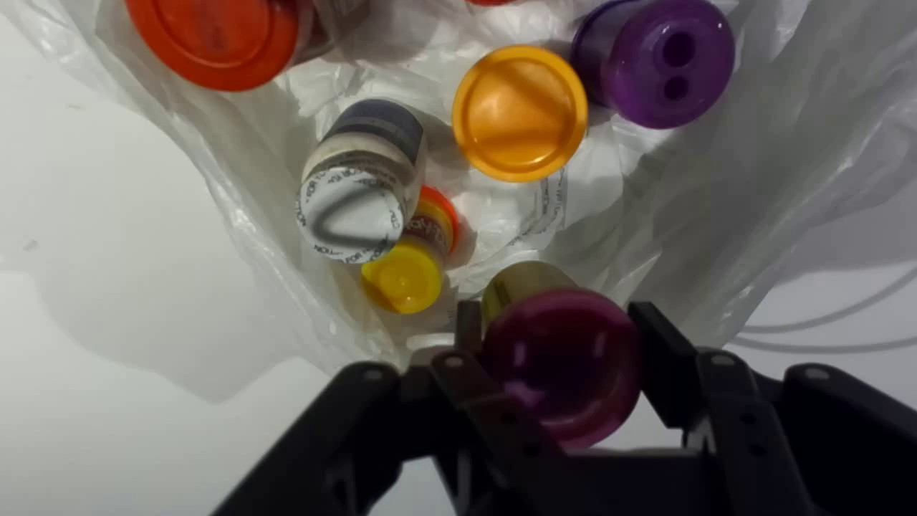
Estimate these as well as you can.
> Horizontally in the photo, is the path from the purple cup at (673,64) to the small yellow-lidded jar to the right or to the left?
Left.
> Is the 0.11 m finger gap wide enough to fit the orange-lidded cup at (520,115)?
Yes.
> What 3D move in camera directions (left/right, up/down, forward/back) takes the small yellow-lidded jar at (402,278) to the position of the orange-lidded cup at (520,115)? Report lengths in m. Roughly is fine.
0.05 m right; 0.06 m up; 0.04 m back.
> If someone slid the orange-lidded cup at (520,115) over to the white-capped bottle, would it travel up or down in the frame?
Down.
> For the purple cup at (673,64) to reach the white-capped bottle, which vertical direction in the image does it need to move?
Down.
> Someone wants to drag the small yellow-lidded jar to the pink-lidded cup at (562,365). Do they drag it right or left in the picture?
Right.
